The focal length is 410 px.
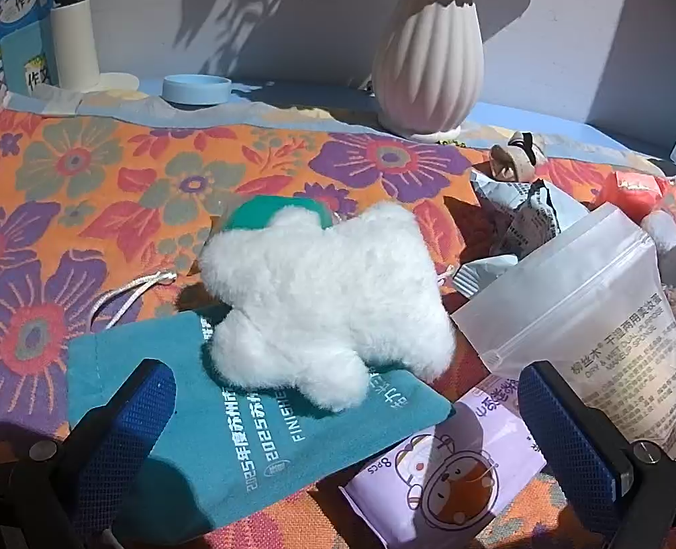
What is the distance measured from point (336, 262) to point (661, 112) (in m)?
0.548

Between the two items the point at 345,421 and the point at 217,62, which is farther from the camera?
the point at 217,62

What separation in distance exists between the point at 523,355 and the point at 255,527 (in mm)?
105

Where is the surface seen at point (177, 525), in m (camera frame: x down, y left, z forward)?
(0.077, 0.048, 0.102)

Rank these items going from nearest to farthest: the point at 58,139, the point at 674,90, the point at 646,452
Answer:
the point at 646,452 < the point at 58,139 < the point at 674,90

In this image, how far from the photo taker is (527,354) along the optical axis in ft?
0.418

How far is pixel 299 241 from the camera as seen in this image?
0.148m

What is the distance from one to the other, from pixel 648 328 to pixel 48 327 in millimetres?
242

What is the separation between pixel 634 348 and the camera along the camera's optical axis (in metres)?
0.107

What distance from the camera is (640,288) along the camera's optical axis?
118 mm

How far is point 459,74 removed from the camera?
10.72 inches

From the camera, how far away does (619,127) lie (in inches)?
16.76

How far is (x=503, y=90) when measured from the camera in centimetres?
41.3

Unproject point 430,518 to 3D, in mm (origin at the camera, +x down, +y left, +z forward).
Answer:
(71, -26, 103)

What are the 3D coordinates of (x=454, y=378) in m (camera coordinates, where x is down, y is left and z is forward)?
(0.042, -0.046, 0.157)

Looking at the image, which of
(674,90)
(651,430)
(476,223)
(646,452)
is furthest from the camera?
(674,90)

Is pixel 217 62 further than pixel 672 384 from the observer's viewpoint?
Yes

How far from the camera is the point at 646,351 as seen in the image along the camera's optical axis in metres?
0.105

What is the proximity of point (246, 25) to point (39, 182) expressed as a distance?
0.898ft

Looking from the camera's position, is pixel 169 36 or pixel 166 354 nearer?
pixel 166 354

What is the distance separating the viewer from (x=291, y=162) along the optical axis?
0.272 metres

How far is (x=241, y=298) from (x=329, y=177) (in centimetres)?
14.6

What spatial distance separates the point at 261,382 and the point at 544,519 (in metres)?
0.114
